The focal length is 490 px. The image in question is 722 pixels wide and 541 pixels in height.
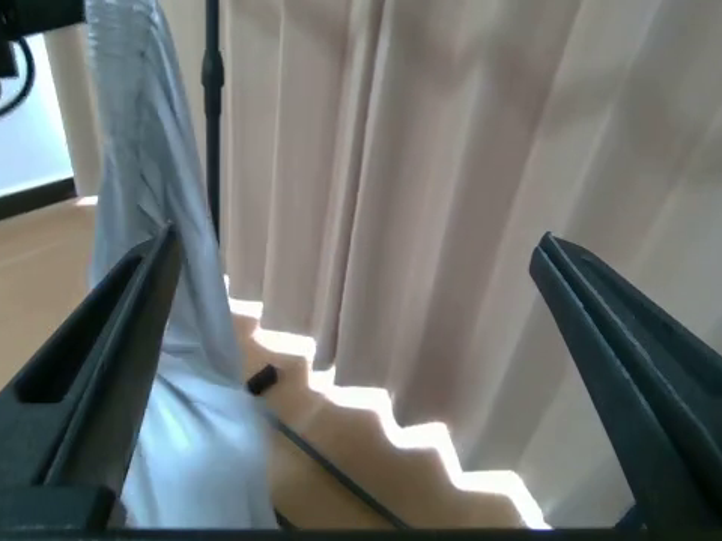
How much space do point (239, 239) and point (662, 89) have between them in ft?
3.011

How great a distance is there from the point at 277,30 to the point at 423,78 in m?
0.332

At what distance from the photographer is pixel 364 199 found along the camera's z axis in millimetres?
924

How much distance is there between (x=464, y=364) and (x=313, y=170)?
499 mm

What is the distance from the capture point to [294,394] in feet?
3.828

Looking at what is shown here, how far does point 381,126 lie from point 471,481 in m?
0.752

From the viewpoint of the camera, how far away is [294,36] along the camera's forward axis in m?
0.813

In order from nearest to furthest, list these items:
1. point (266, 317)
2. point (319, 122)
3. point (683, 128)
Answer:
1. point (683, 128)
2. point (319, 122)
3. point (266, 317)

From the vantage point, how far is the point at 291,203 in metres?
1.031

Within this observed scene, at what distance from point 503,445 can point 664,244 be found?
0.557 m

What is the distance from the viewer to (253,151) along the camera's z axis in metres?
1.067

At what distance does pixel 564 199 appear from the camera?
2.459ft

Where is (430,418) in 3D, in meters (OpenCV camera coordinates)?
(0.157, 0.341, 1.132)

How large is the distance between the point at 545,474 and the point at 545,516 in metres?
0.084

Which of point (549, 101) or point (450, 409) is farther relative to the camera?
point (450, 409)

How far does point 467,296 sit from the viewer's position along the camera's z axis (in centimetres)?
90.8

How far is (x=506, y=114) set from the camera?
0.713 m

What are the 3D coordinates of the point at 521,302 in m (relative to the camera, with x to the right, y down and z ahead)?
(0.277, 0.057, 0.876)

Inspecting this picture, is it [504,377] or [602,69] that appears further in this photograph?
[504,377]

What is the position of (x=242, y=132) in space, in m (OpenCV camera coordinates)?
(-0.258, -0.298, 1.040)

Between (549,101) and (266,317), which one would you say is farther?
(266,317)

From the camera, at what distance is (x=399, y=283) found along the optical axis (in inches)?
39.65

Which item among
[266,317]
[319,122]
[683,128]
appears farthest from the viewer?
[266,317]
